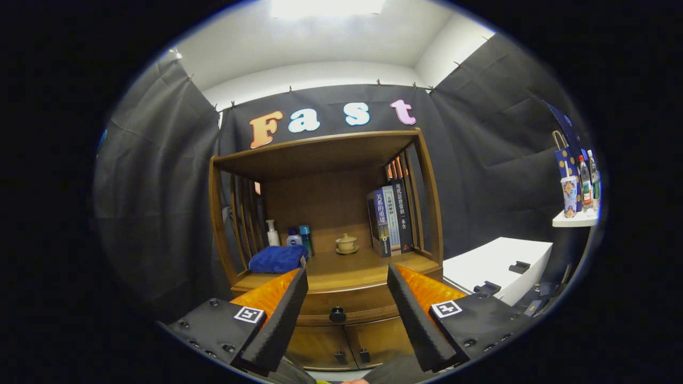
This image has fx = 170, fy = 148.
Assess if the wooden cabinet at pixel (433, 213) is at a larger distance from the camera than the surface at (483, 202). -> No
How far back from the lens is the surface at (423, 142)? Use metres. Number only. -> 0.438
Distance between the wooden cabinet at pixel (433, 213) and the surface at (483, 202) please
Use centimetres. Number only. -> 104.1
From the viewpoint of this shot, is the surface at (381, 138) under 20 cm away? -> No
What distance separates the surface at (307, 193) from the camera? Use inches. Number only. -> 32.3
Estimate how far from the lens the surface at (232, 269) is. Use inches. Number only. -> 15.8
